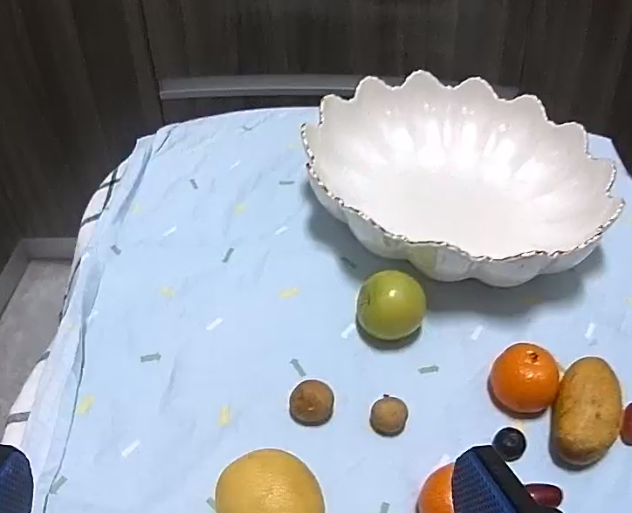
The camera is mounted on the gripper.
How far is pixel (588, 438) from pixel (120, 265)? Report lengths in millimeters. About 366 mm.
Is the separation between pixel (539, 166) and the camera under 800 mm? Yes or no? yes
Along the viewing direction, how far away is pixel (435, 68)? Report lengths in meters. It's about 0.788 m away.
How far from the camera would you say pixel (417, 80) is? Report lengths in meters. Pixel (417, 80) sits about 0.542 m away.
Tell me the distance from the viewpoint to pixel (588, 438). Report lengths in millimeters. That's 285 mm.
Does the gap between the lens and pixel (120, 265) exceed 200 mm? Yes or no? yes
